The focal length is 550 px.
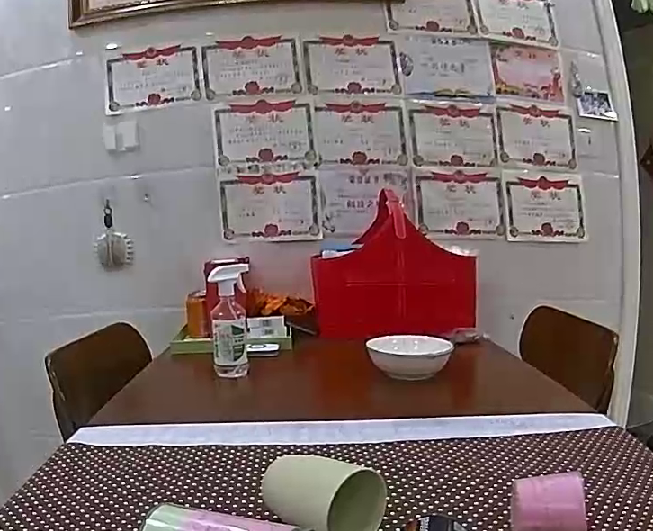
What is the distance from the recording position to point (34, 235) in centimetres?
151.8

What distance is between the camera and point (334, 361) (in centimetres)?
115.1

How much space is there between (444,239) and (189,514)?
130.9cm

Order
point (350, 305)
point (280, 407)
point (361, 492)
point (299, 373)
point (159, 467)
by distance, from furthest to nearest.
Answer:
point (350, 305) → point (299, 373) → point (280, 407) → point (159, 467) → point (361, 492)

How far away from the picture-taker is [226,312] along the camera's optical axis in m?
1.08

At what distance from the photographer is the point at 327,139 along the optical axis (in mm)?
1554

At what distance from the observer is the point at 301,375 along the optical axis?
41.25 inches

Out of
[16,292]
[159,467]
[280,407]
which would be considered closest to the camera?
[159,467]

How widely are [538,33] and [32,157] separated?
1.60 m

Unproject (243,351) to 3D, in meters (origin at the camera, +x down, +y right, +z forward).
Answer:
(0.168, -0.163, 1.069)

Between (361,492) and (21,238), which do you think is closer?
(361,492)

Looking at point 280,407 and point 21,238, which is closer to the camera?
point 280,407

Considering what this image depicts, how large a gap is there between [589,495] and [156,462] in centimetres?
53.7

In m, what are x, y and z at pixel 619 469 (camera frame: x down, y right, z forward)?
(0.227, 0.390, 0.607)

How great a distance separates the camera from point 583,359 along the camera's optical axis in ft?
3.79

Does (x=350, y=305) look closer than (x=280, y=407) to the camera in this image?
No

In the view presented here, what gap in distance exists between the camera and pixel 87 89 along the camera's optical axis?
4.909ft

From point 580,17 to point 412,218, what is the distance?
94.0cm

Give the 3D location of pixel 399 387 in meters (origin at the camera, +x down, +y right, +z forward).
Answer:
(0.210, 0.134, 0.965)

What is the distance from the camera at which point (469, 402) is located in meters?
0.88

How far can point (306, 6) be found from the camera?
1521 millimetres

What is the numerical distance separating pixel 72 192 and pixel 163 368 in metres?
0.72

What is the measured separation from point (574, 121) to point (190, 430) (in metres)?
1.48
